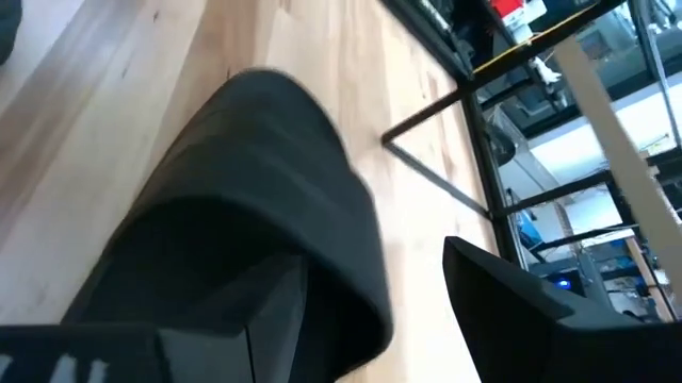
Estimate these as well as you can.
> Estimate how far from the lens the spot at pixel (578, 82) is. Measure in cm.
It's roughly 19.2 cm from the lens.
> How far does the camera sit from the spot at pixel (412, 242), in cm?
Depth: 26.8 cm.
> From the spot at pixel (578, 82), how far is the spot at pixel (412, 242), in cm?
Estimated: 14.9 cm.
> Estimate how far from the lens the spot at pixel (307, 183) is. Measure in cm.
11.3 cm from the camera.
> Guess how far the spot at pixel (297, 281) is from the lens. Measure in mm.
Roughly 90 mm.
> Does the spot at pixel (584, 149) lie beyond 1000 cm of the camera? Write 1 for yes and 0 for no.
0
